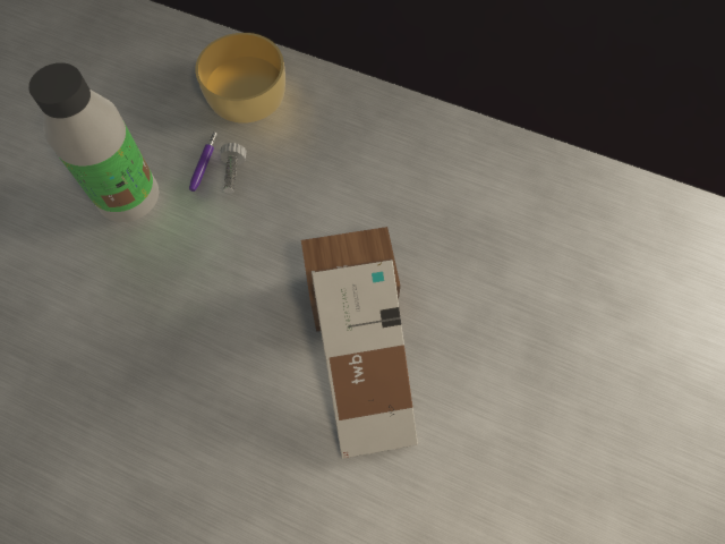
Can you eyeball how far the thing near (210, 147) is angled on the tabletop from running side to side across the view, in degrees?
77
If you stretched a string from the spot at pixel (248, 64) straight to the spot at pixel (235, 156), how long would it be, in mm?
95
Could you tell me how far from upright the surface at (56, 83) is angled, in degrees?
90
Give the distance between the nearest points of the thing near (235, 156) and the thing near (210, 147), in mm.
9
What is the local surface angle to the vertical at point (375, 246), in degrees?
90
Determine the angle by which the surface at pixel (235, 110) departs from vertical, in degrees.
4
